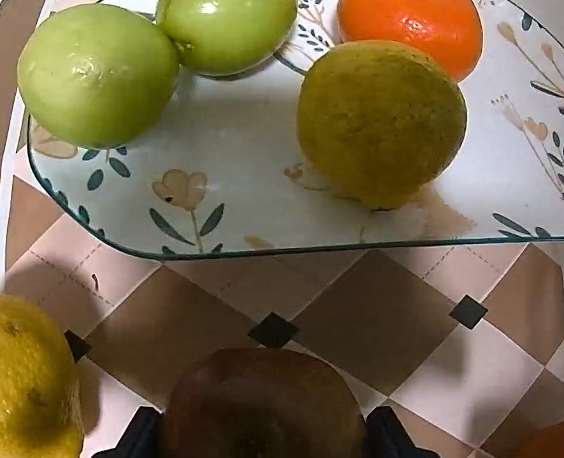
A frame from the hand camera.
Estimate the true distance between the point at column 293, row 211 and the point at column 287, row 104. Somewhere around 52 mm.
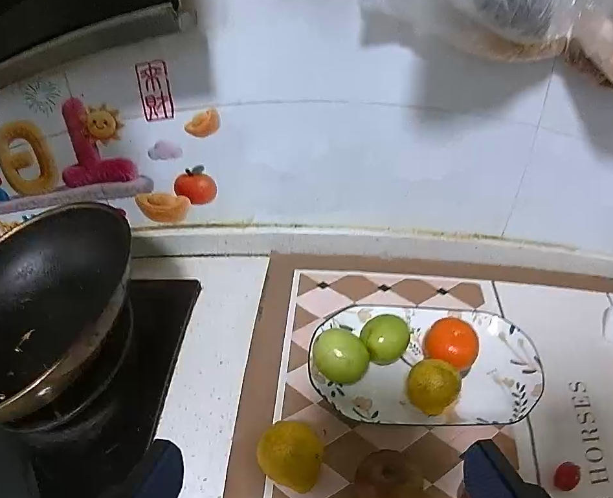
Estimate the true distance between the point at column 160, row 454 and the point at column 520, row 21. Somewhere around 379 mm.
